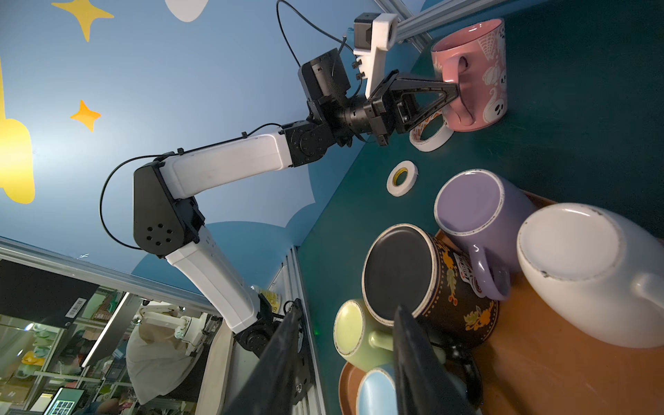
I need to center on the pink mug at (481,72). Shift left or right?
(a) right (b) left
(a)

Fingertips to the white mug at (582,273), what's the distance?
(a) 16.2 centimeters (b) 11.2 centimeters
(a)

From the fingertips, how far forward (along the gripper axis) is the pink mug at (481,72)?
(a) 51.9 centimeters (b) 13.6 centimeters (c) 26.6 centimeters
(c)

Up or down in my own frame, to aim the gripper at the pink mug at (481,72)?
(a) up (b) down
(a)

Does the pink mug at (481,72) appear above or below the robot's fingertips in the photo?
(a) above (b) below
(a)

